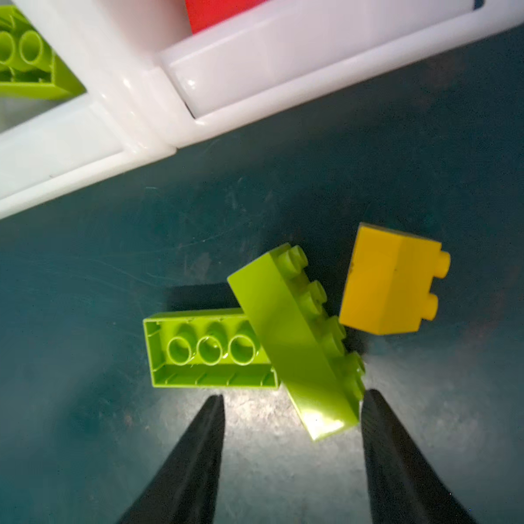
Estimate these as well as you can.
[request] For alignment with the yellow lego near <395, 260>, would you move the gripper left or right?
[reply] right
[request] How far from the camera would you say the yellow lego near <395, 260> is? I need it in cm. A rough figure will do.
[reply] 9
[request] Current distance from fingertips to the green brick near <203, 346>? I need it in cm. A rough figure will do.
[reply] 6
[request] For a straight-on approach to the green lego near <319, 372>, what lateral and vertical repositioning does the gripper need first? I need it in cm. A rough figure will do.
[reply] 1 to the right and 1 up
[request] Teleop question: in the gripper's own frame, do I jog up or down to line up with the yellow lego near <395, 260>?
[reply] up
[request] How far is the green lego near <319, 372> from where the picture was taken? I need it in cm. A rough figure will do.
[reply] 10
